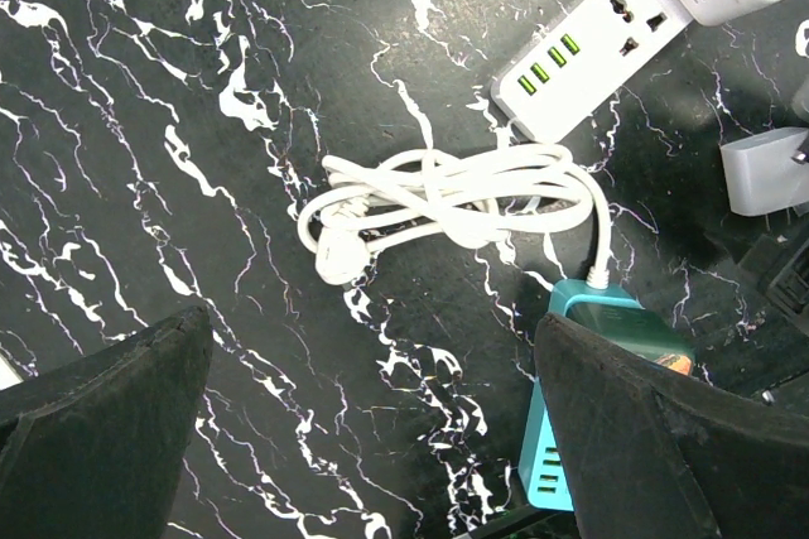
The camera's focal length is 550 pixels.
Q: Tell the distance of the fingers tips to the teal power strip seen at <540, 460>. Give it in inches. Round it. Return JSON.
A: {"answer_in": 11}
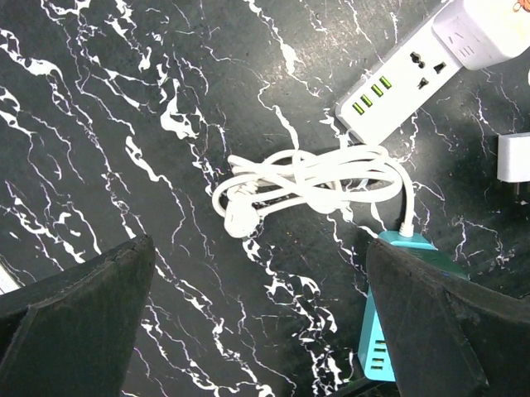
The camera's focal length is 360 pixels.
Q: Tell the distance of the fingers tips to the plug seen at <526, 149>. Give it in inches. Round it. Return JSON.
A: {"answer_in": 12}
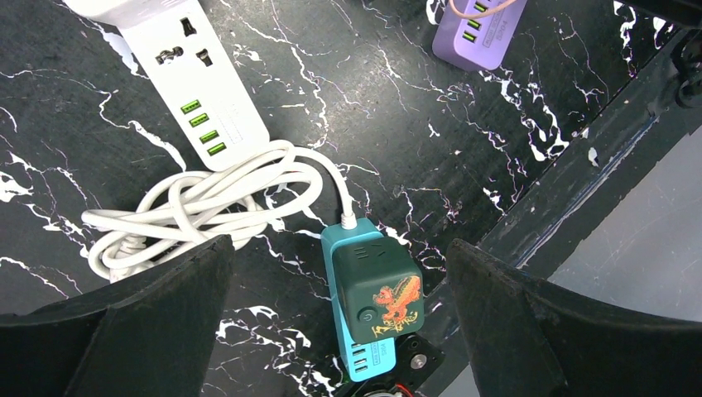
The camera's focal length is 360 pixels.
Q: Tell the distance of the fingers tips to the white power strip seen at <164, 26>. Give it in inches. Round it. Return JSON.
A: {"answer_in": 7}
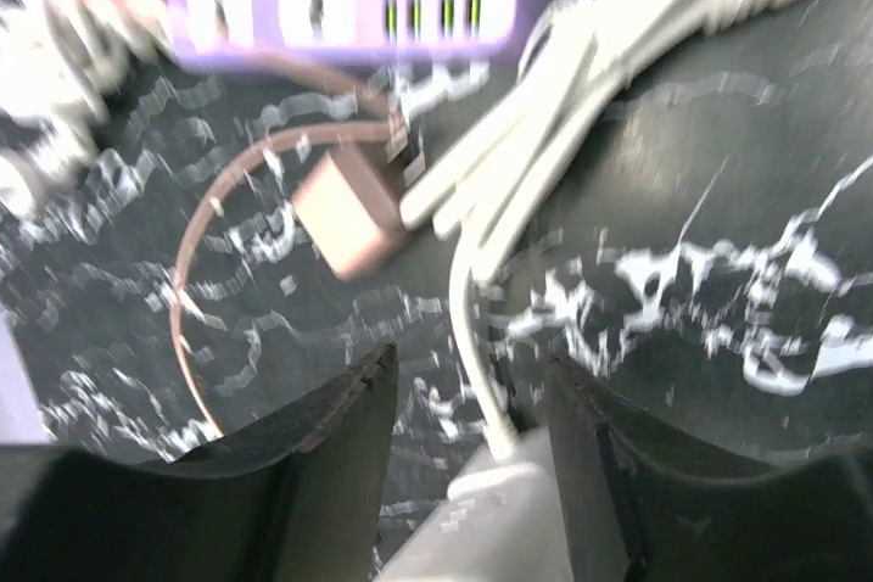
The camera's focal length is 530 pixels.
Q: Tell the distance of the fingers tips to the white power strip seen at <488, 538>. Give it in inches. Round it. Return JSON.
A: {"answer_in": 2}
